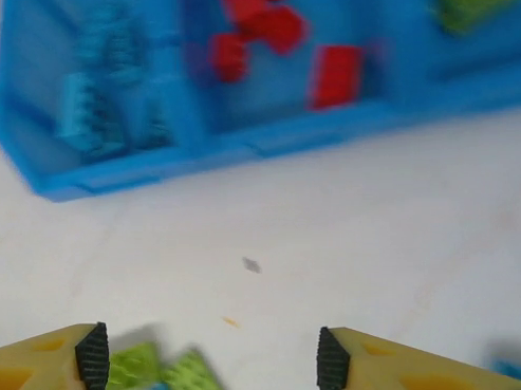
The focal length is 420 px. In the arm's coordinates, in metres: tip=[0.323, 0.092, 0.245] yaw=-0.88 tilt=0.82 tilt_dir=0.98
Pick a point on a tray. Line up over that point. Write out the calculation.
Tray: at (126, 171)
Spot straight below the gripper: (305, 337)
Gap right in the image ≈ -0.129 m
Gap up in the image ≈ 0.126 m
Image right, in the arm's axes = (cos(yaw), sin(yaw)) = (cos(-0.88), sin(-0.88)) = (0.637, -0.771)
Image up, in the arm's axes = (-sin(yaw), cos(yaw)) = (0.771, 0.637)
Move = gap right · image right + gap up · image up = -0.129 · (0.637, -0.771) + 0.126 · (0.771, 0.637) = (0.015, 0.180) m
Target = tip + move = (0.323, 0.092) + (0.015, 0.180) = (0.338, 0.272) m
Length of the move = √(0.015² + 0.180²) = 0.181 m
Lined up already (within 0.02 m)? 0.181 ≥ 0.02, so no
